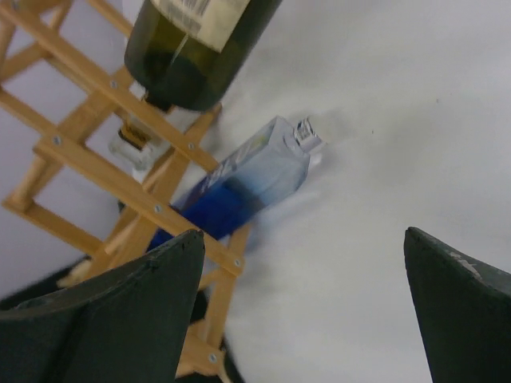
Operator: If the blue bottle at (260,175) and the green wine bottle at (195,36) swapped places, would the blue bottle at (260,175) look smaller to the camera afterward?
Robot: no
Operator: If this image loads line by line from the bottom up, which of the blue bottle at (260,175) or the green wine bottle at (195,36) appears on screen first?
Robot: the blue bottle
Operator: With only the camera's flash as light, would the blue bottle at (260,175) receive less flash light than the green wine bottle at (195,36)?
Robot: yes
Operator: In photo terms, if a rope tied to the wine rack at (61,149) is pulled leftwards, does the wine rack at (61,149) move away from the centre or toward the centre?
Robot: away from the centre
